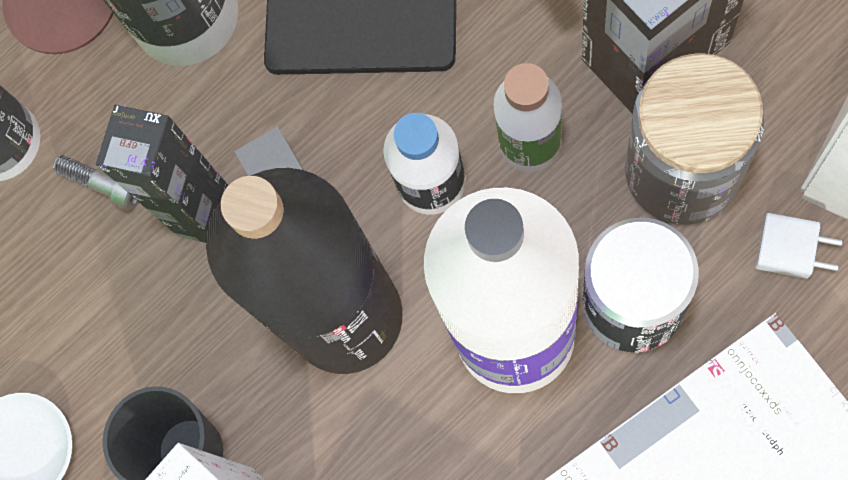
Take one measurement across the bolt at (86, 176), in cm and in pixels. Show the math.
Physical size ≈ 7.2 cm
Endpoints: (56, 159), (136, 204)
Apparent size = sqrt((136 - 56)^2 + (204 - 159)^2) = 92 px
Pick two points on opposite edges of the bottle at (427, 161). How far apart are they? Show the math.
Physical size ≈ 5.0 cm
Endpoints: (391, 174), (459, 151)
Apparent size = sqrt((459 - 391)^2 + (174 - 151)^2) = 72 px
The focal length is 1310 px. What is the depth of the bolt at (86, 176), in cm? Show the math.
Depth = focal length * physical size / apparent size = 1310 * 7.2 / 92 = 102.5 cm
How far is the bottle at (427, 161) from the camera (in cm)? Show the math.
Depth = focal length * physical size / apparent size = 1310 * 5.0 / 72 = 91.0 cm
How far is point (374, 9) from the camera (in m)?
1.033
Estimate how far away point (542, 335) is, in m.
0.758
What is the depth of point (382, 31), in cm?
102.8
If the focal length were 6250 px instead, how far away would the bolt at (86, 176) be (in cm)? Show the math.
Depth = focal length * physical size / apparent size = 6250 * 7.2 / 92 = 489.1 cm
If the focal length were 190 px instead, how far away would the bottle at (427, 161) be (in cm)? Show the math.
Depth = focal length * physical size / apparent size = 190 * 5.0 / 72 = 13.2 cm
